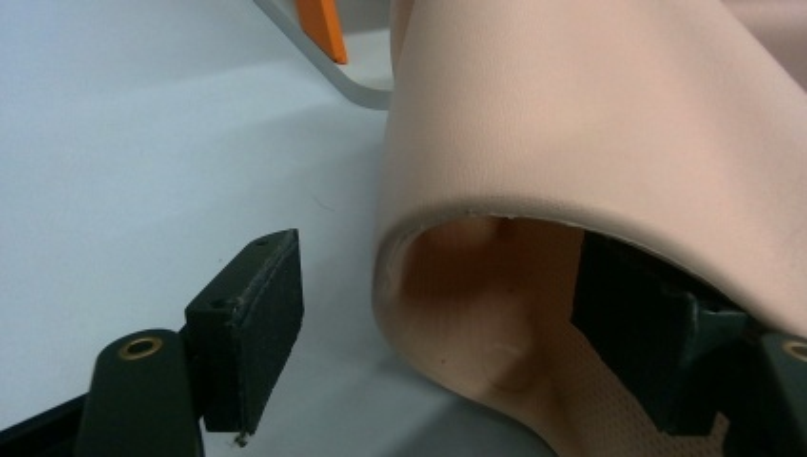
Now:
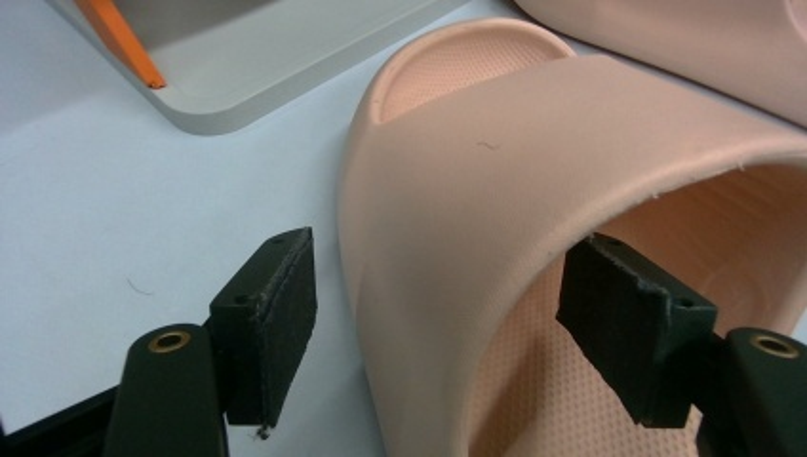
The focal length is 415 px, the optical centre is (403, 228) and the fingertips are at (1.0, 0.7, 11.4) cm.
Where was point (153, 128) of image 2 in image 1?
[325, 93]
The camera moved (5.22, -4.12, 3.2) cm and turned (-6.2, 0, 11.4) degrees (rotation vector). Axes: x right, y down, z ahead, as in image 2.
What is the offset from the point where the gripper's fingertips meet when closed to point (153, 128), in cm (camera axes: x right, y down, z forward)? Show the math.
Match in image 1: (325, 93)
Lens distortion: small
With the camera's turn undone = (325, 93) rotated by (6.2, 0, -11.4) degrees = (291, 61)
Shift in x = 291 - 153 = 138 px
Pixels from centre = 291 - 403 = -112 px
Depth = (focal length · move right - pixels from centre · move ahead) / shift = (415 · 5.22 - (-112) · 3.2) / 138 = (2166.3 - (-358.4)) / 138 = 2524.7 / 138 = 18.3 cm
Right of the camera ≈ -11.2 cm
Down from the camera ≈ -4.5 cm
From the fingertips = (right, down, depth) - fingertips = (-11.2, -4.5, 18.3) - (1.0, 0.7, 11.4) = (-12.2, -5.2, 6.9) cm
Between the fingers? no
